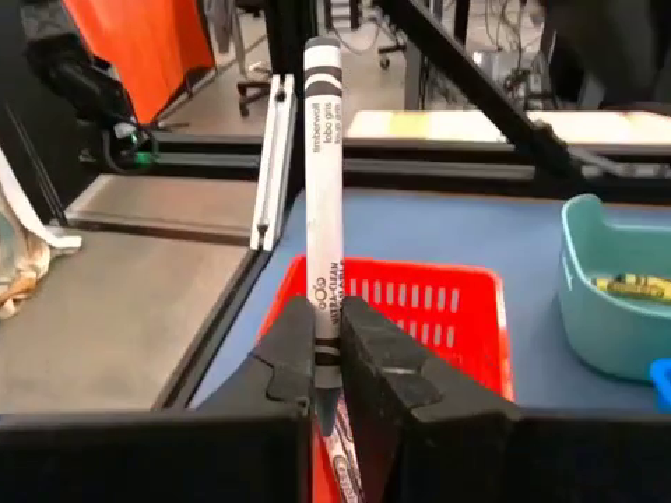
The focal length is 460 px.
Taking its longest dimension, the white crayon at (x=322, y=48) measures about 0.08 meters.
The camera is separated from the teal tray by 0.22 meters.
